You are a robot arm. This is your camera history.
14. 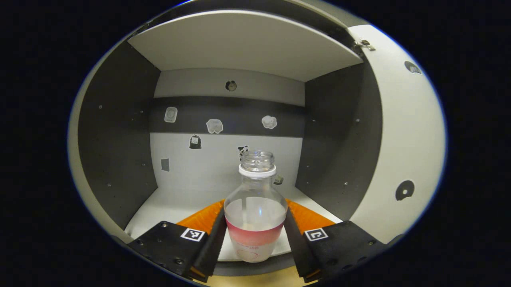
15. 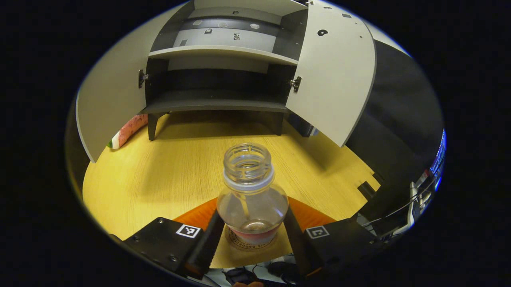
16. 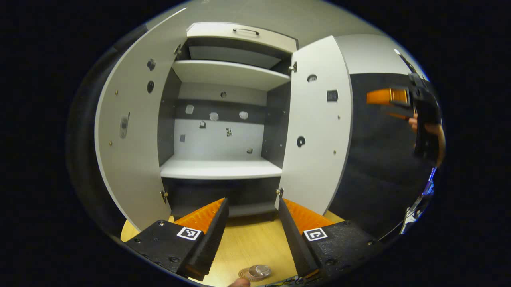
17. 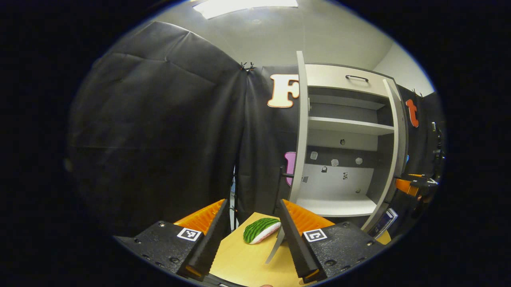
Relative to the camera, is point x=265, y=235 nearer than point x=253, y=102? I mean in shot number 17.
Yes
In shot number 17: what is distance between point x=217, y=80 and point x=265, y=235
They're about 974 mm apart.
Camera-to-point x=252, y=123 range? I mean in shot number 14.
Its depth is about 356 mm.
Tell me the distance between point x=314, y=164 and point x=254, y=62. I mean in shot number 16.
Looks like 668 mm.
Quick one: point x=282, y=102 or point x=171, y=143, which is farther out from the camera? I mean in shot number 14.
Point x=282, y=102 is more distant.
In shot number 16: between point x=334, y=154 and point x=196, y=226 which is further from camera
Looks like point x=334, y=154.
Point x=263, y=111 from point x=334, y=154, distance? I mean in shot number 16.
About 508 mm apart.
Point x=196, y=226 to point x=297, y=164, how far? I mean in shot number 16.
Approximately 372 mm.
